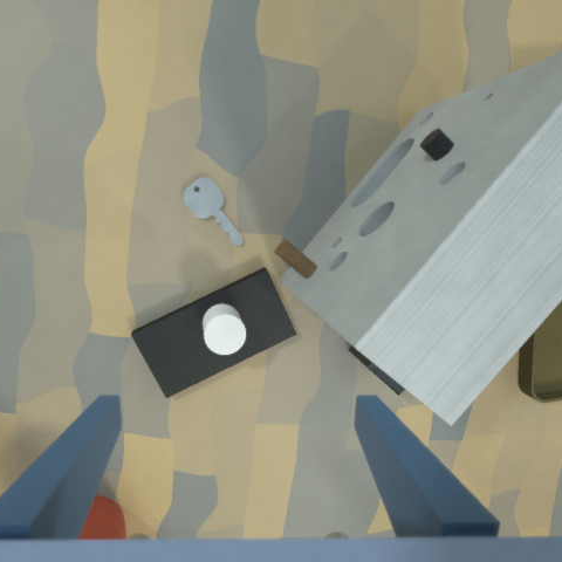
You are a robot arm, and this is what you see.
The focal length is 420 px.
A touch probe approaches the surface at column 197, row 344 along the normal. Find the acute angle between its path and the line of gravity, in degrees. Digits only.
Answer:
0
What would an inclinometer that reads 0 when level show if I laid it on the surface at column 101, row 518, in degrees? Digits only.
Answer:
83
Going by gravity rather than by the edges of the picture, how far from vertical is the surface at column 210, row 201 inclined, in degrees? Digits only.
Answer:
90
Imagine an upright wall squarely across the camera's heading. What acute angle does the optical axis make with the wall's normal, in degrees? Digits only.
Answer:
74
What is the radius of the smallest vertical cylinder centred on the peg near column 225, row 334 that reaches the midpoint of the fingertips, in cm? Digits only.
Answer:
2
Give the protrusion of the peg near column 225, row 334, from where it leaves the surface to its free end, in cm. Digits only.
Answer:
3
